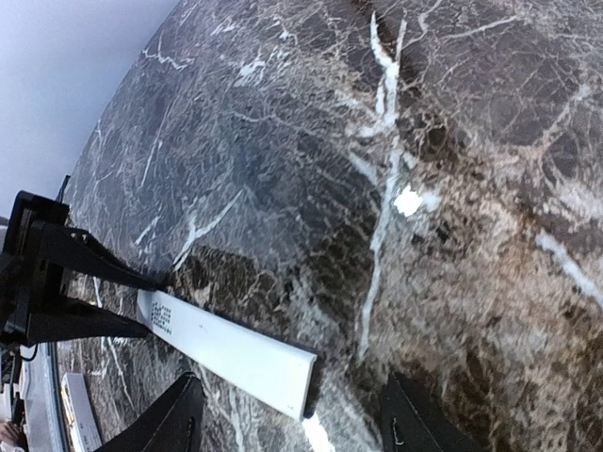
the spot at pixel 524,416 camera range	0.067 m.
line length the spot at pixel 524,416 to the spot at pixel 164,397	0.104 m.
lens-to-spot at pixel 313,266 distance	0.130 m.
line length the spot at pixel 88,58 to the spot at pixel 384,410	0.658 m.
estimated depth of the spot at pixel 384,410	0.093 m.
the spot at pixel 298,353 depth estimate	0.121 m.
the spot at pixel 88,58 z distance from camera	0.456 m.
